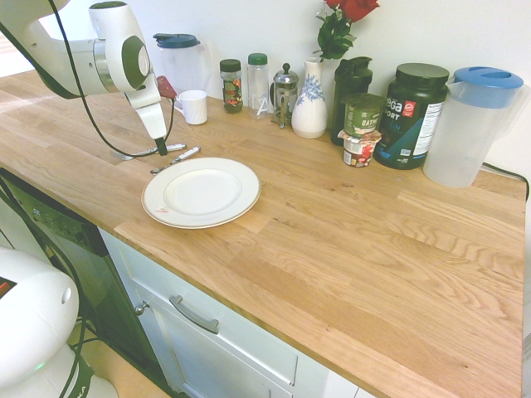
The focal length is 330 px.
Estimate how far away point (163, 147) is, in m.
0.815
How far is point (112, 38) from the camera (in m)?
0.569
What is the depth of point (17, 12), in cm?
40.8
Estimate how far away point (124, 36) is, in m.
0.583
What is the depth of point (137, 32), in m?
0.638
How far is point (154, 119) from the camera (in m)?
0.704
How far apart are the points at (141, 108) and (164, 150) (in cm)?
15.4
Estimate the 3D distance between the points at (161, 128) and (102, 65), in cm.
18.3
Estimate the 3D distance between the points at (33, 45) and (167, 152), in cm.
37.4
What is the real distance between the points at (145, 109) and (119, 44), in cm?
14.7
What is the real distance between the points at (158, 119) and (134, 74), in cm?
13.0
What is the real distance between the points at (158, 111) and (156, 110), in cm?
0.5
